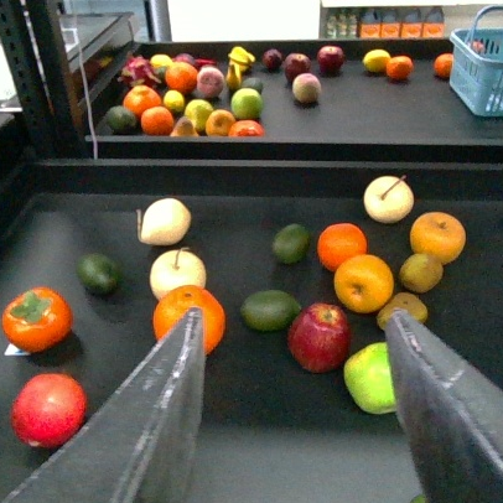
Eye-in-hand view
<question>Quick check: the red apple at [320, 336] wider than 6 inches? Answer yes or no.</question>
<answer>no</answer>
<question>Which is the closer of the two, the small yellow fruit at [376, 61] or the small blue basket at [499, 73]? Use a full sentence.</question>
<answer>Comparing the small yellow fruit at [376, 61] and the small blue basket at [499, 73], the smaller distance from the camera belongs to the small blue basket.</answer>
<question>Estimate the distance from the camera to the orange at [170, 311]. Use a full sentence.</question>
<answer>The camera is separated from the orange at [170, 311] by 24.9 inches.</answer>
<question>Is it the frame post at [30, 37] or the green apple at [369, 376] that's farther from the camera? Use a full sentence.</question>
<answer>Comparing how far the frame post at [30, 37] and the green apple at [369, 376] are from the camera, the farther is the frame post.</answer>
<question>Can you tell me whether the yellow fruits at [437, 236] or the red apple at [320, 336] is closer to the camera? Use a full sentence.</question>
<answer>Out of the yellow fruits at [437, 236] and the red apple at [320, 336], closest to the camera is the red apple.</answer>
